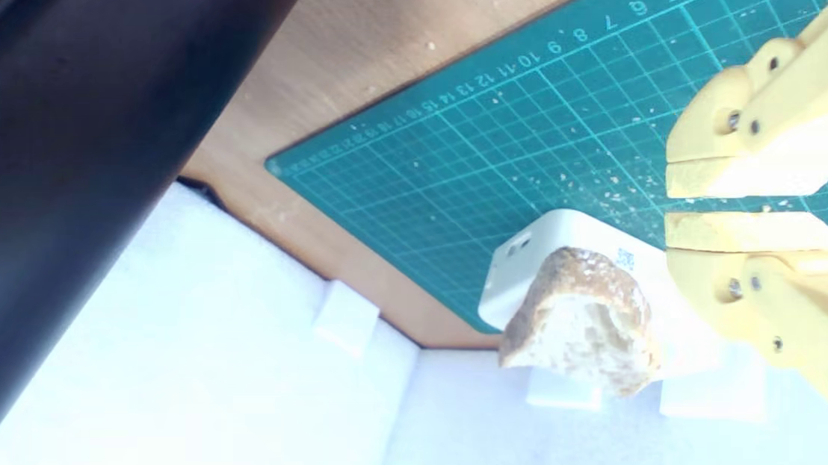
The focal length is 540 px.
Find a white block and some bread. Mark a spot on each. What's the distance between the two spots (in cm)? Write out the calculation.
White block: pixel (348, 315), depth ≈ 64.7 cm
Bread: pixel (577, 332), depth ≈ 34.5 cm
Difference in the image plane ≈ 15.5 cm
Depth difference = 64.7 - 34.5 = 30.2 cm
Total distance = sqrt(difference in the image plane^2 + depth difference^2) = sqrt(15.5^2 + 30.2^2) = 33.9 cm
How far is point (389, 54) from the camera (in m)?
0.332
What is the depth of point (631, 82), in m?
0.282
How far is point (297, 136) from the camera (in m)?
0.439
